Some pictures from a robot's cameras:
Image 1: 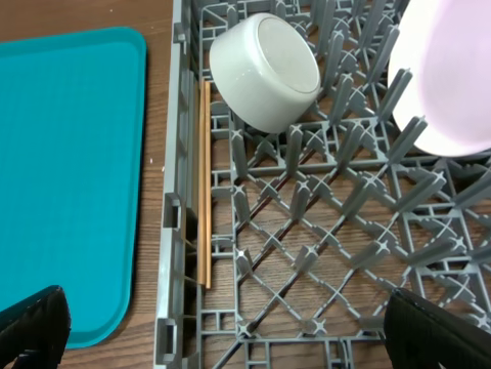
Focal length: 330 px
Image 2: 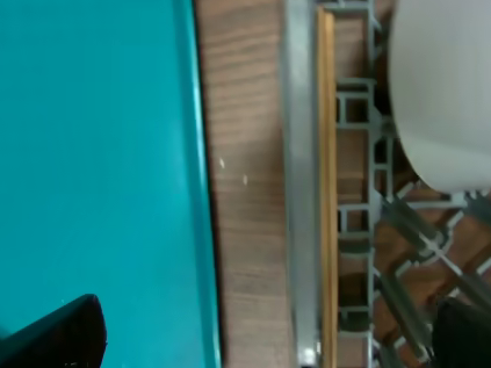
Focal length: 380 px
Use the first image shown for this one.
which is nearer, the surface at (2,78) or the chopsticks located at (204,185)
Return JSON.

{"value": "chopsticks located at (204,185)"}

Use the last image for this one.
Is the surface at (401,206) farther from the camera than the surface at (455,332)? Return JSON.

{"value": true}

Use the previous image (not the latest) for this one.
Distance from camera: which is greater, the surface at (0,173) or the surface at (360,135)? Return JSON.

{"value": "surface at (0,173)"}

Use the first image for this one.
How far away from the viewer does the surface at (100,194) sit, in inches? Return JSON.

{"value_in": 15.0}

